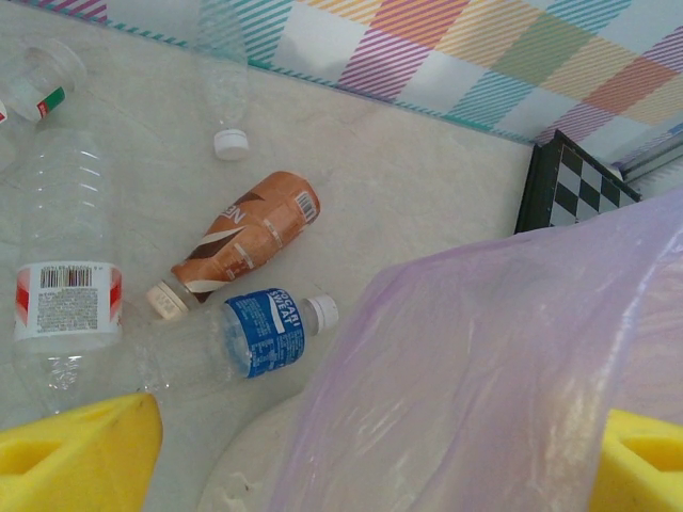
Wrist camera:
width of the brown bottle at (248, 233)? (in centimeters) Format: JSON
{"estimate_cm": 5.0}

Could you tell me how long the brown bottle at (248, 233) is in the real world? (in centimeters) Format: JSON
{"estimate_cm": 16.2}

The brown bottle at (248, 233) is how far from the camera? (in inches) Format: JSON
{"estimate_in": 13.4}

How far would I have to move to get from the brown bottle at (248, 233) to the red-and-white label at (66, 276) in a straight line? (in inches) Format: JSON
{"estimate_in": 5.1}

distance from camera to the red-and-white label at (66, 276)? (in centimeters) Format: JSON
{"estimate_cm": 26.9}

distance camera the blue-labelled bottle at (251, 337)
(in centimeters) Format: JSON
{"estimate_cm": 30.3}

